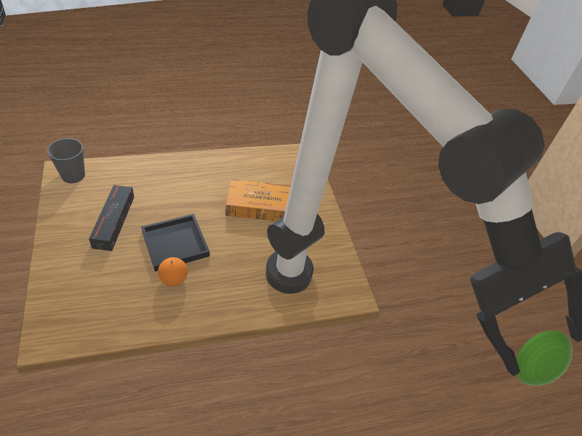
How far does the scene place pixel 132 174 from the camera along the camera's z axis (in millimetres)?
1278

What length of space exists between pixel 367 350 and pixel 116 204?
1.158 metres

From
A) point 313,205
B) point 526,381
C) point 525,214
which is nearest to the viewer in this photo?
point 525,214

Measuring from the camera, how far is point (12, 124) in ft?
8.419

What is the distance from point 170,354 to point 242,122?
55.42 inches

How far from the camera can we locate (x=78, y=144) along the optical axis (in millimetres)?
1217

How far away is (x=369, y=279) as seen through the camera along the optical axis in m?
2.138

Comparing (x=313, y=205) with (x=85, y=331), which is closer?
(x=313, y=205)

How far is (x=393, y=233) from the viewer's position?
232.8 centimetres

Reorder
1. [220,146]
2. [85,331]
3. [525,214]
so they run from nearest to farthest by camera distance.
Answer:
[525,214], [85,331], [220,146]

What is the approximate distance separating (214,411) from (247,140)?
1.447 m

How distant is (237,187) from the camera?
48.32 inches

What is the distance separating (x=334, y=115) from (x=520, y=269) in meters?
0.330

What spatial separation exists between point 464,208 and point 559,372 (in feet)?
6.218

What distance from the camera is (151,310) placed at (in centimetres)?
102.2

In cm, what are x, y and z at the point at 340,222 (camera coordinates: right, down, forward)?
(12.3, 1.2, 123.8)

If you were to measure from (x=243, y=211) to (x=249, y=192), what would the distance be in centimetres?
5.2

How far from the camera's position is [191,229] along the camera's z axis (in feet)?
3.846

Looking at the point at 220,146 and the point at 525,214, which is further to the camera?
the point at 220,146

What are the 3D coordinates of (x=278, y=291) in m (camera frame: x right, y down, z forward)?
(-0.026, 0.158, 1.079)

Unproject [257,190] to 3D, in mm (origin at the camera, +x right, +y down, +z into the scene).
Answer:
(-81, -67, 1228)

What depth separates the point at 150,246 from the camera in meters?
1.107
